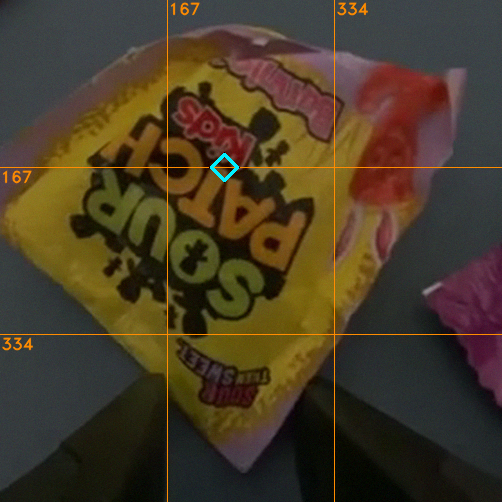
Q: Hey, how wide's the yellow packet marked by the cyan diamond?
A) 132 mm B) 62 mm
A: B
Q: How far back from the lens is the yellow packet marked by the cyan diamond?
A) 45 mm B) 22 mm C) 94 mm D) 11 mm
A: C
